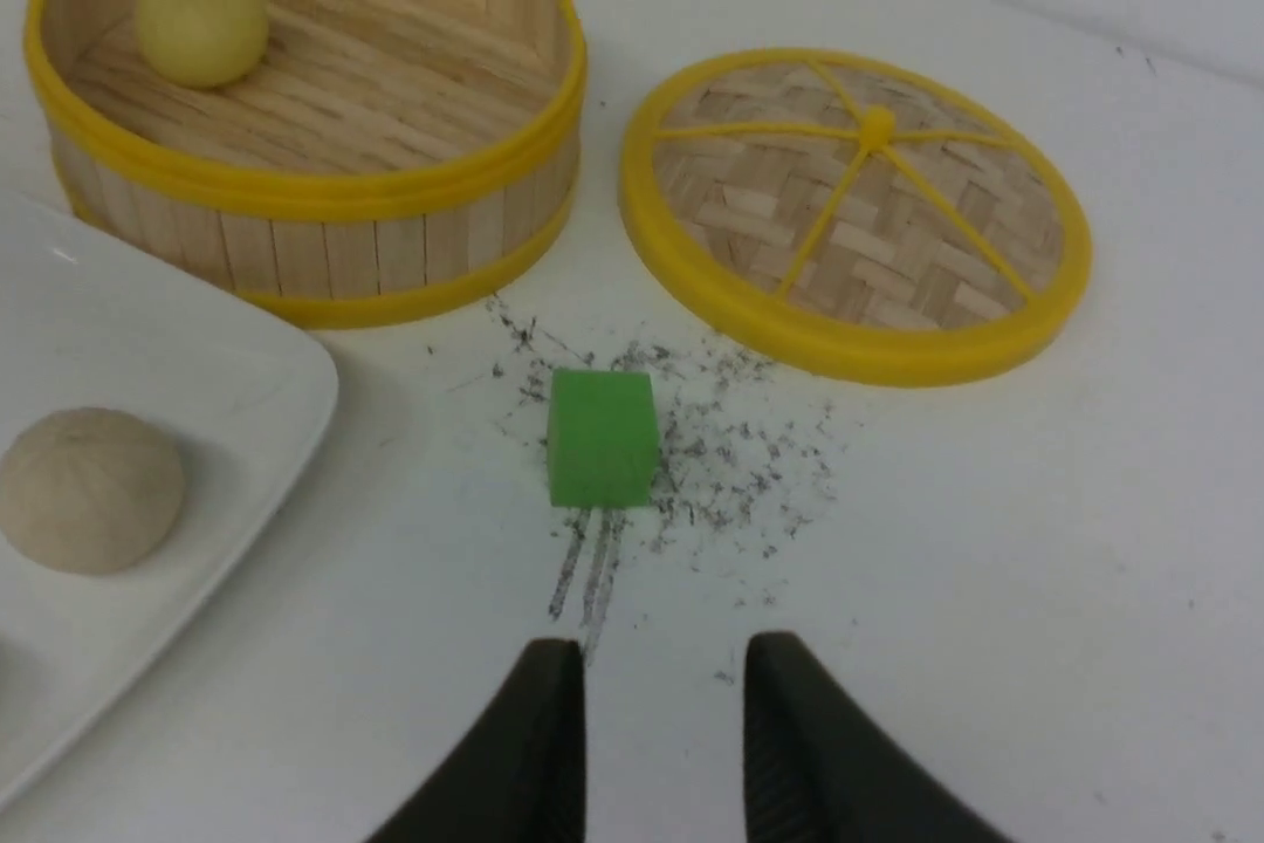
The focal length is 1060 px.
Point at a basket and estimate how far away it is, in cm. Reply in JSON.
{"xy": [349, 185], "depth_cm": 37.1}
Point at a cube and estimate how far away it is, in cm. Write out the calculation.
Location: (604, 423)
Edge pixels: (603, 371), (603, 507)
Size in pixels = 507 - 371 = 136 px
Real size ≈ 4.8 cm
Distance from the camera = focal length · real size / size in pixels = 1060 · 4.8 / 136 = 37.4 cm
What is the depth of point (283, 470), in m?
0.350
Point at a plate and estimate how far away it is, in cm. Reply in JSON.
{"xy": [16, 320], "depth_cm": 39.5}
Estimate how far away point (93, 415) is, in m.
0.326
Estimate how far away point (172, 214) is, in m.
0.386
